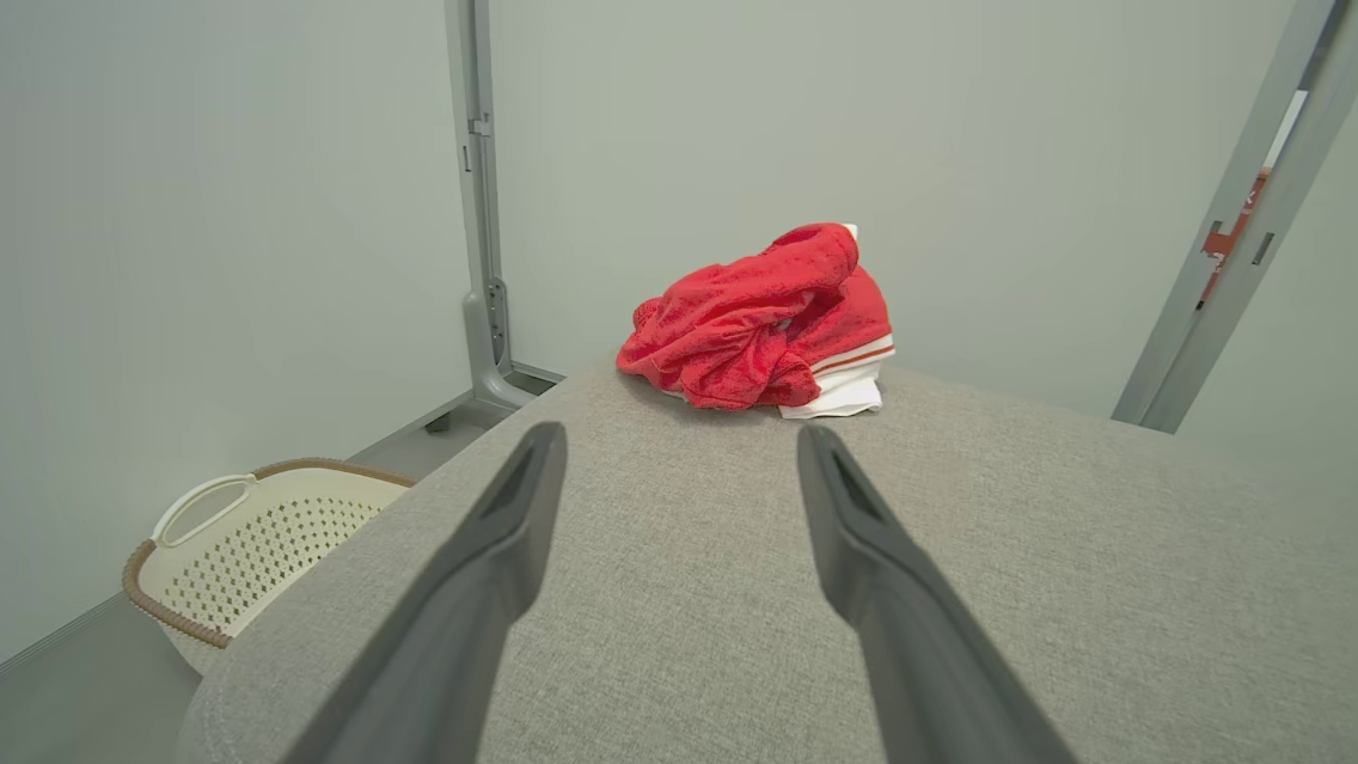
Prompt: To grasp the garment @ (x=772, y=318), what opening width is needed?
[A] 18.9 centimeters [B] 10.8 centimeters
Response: [B] 10.8 centimeters

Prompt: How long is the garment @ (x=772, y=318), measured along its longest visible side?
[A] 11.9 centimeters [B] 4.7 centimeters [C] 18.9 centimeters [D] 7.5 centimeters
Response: [C] 18.9 centimeters

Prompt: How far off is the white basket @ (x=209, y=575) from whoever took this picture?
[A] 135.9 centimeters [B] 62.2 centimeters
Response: [B] 62.2 centimeters

